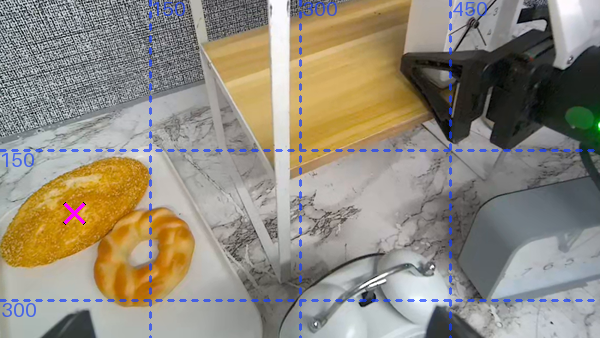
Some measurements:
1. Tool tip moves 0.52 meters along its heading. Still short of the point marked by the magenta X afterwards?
no
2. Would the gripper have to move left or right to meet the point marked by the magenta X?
left
